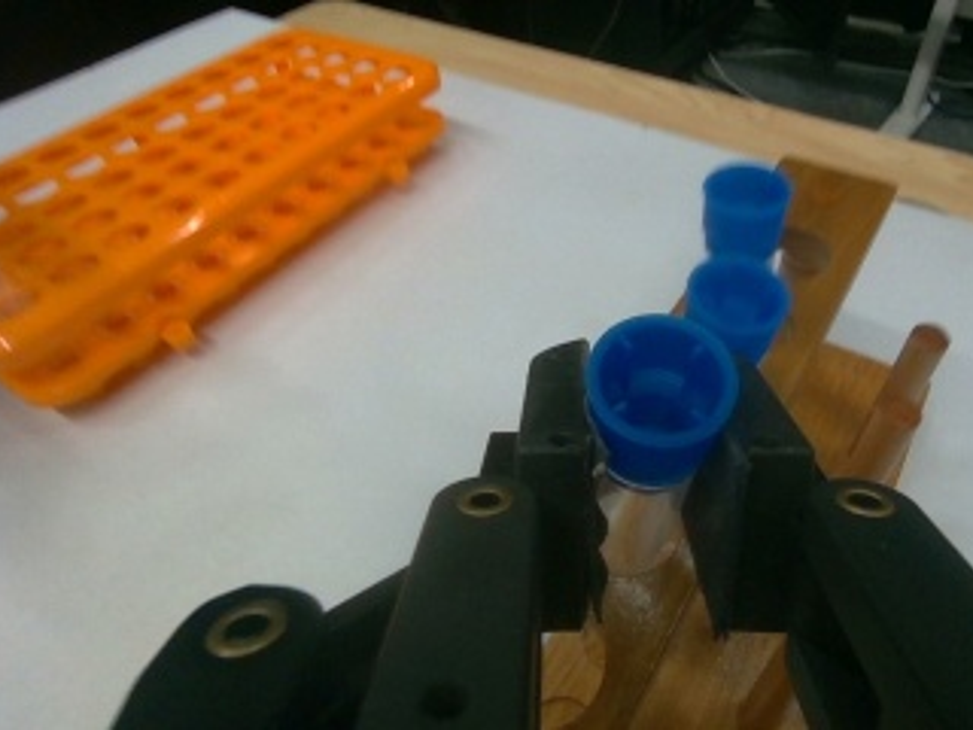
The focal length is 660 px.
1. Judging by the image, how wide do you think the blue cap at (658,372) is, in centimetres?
roughly 2 cm
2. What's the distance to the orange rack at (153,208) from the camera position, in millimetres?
roughly 270 mm
